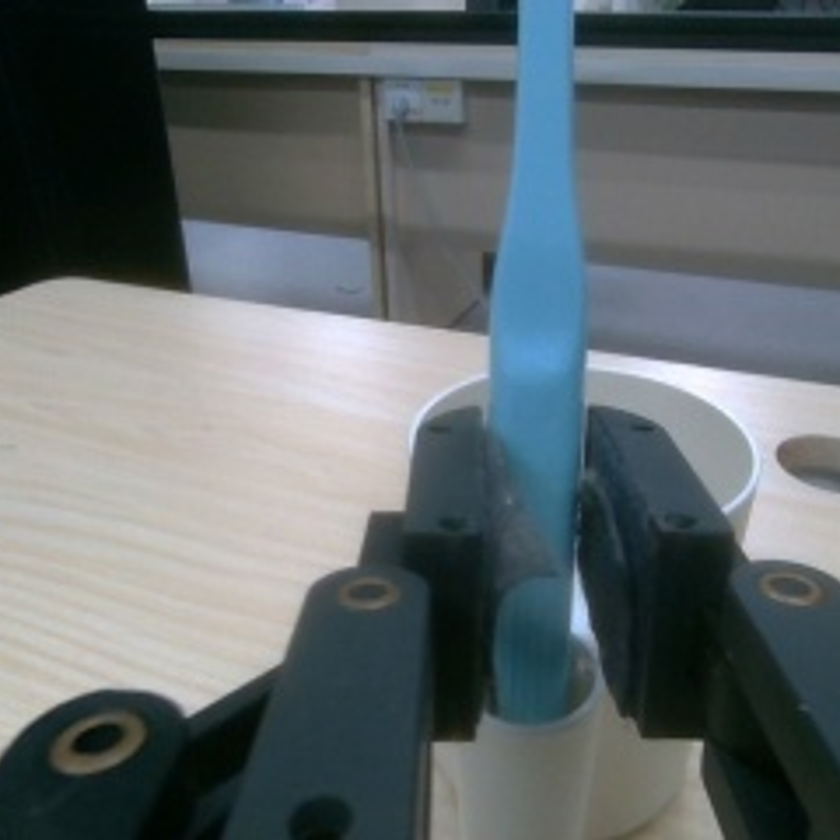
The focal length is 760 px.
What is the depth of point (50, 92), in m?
1.118
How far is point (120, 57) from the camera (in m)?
1.169
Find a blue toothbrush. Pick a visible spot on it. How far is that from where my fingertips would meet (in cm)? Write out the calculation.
Where the fingertips would meet: pixel (524, 464), depth ~ 11.2 cm
Blue toothbrush: pixel (533, 421), depth ~ 9.3 cm
Ahead = object depth - fingertip depth = 9.3 - 11.2 = -1.9 cm
Right of the fingertips ~ 0.0 cm
Down from the fingertips ~ -0.6 cm
Straight-line distance = sqrt(ahead**2 + right**2 + down**2) = sqrt((-1.9)**2 + 0.0**2 + (-0.6)**2) = 2.0 cm
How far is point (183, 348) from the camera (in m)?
0.448
